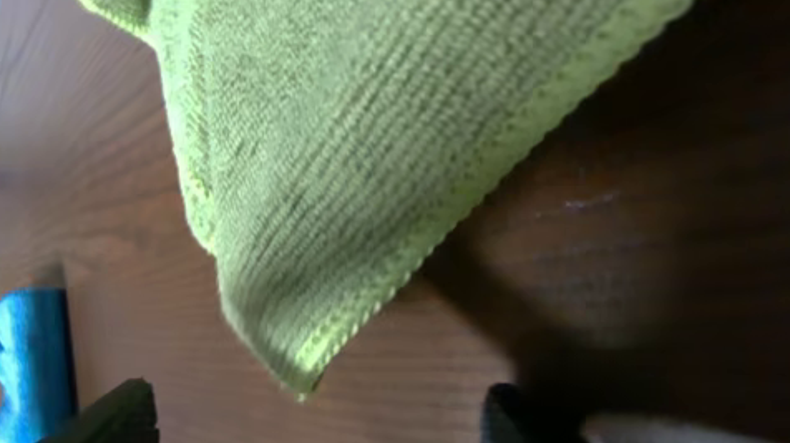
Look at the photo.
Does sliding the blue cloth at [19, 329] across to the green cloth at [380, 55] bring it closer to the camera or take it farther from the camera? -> closer
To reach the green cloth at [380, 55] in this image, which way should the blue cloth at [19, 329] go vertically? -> up
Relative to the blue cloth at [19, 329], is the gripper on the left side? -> No.
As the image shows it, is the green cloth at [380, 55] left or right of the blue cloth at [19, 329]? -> right
